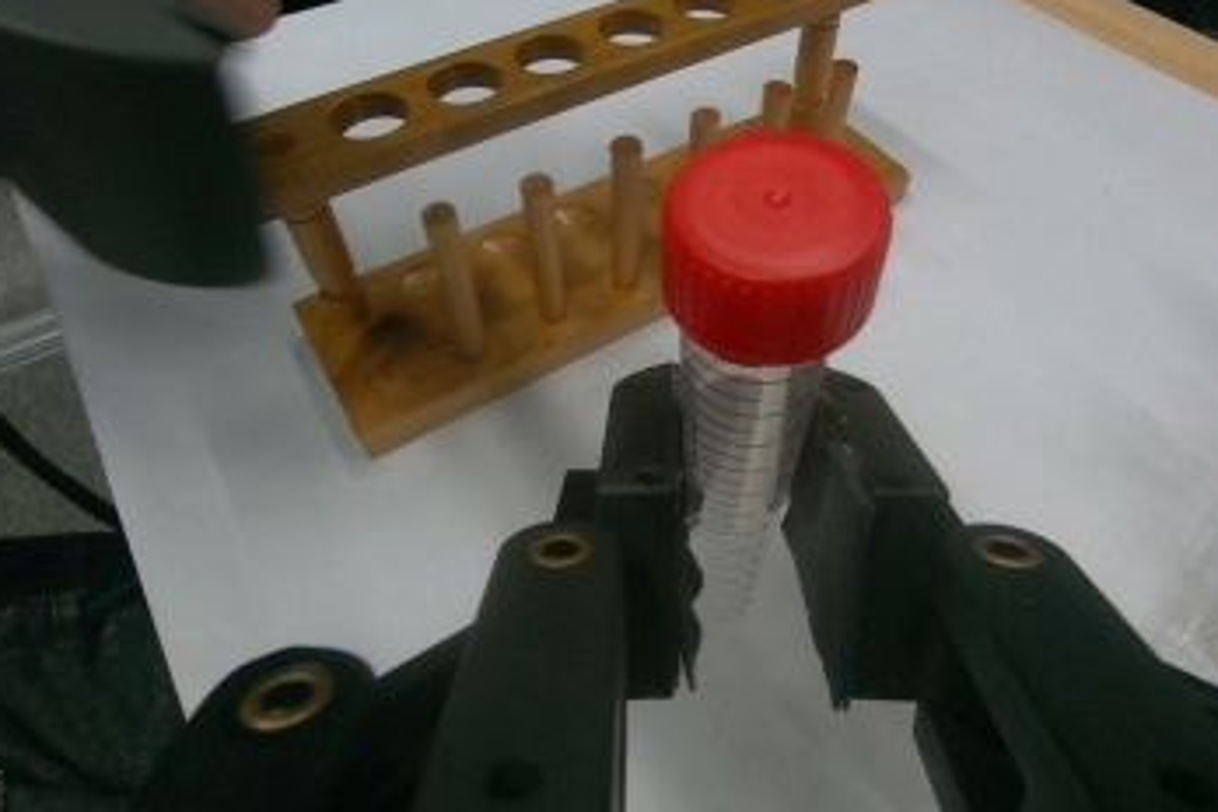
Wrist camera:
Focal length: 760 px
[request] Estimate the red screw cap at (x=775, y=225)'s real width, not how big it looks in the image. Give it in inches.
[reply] ~0.6 in
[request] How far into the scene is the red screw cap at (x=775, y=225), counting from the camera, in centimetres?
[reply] ~5.4 cm
